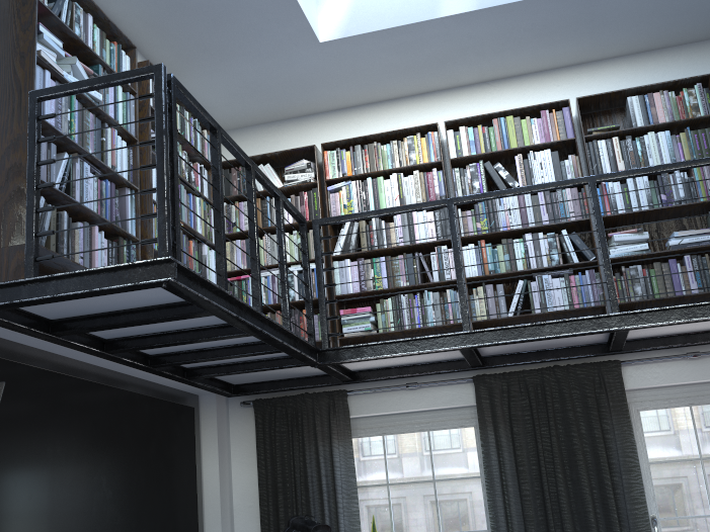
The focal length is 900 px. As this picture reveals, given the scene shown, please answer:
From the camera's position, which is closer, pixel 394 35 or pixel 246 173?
pixel 246 173

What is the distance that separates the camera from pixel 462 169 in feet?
20.5

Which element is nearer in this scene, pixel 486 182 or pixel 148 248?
pixel 148 248

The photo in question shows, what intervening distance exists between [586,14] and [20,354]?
4.07 m

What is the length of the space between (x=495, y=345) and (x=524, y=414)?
89 centimetres

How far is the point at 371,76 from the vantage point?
6387mm

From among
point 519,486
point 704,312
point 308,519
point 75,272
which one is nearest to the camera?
point 75,272

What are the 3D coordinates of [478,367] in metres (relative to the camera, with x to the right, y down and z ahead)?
(0.82, 0.68, 6.08)

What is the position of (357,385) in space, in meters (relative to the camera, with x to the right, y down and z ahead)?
(0.01, 0.84, 6.32)

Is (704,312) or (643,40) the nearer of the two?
(704,312)

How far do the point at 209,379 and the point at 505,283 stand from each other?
2128 mm

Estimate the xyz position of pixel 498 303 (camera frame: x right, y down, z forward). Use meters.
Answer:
(0.94, 0.25, 5.97)

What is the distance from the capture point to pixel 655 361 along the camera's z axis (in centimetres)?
594

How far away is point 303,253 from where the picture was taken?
554 cm

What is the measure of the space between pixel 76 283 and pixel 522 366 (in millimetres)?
3510

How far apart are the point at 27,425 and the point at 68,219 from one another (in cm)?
99

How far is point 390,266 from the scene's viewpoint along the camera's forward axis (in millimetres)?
6202

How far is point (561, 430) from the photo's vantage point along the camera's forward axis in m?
5.87

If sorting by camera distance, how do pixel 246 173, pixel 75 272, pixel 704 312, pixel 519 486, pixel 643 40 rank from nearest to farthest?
pixel 75 272 < pixel 246 173 < pixel 704 312 < pixel 519 486 < pixel 643 40

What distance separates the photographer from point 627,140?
6065 mm

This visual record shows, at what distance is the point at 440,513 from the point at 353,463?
0.66 metres

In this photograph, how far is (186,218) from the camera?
5397 millimetres

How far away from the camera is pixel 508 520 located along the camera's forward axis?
578 centimetres
